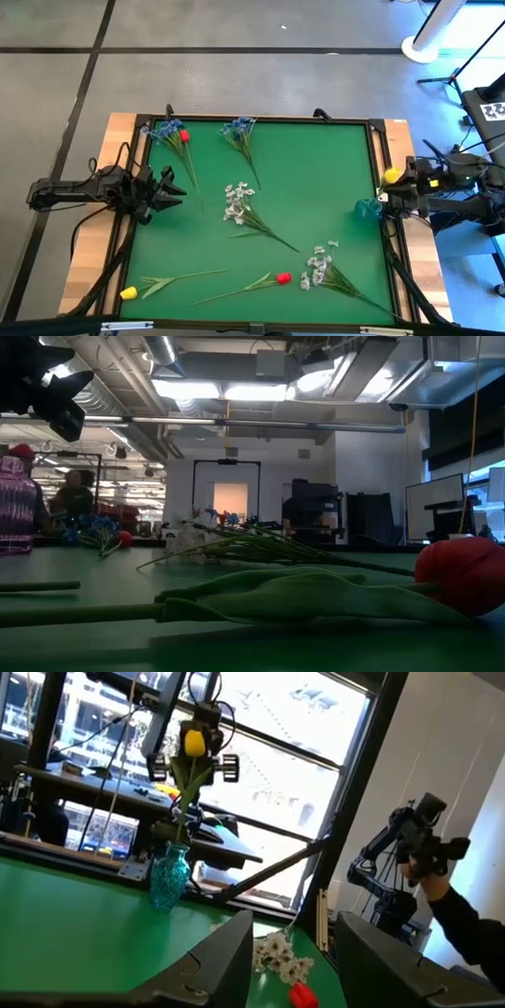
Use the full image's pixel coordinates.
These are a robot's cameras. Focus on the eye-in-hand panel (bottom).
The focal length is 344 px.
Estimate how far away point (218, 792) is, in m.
3.513
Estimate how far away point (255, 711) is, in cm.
340.9
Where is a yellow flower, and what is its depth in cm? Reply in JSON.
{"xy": [196, 744], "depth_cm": 63.5}
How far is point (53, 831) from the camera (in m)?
1.118
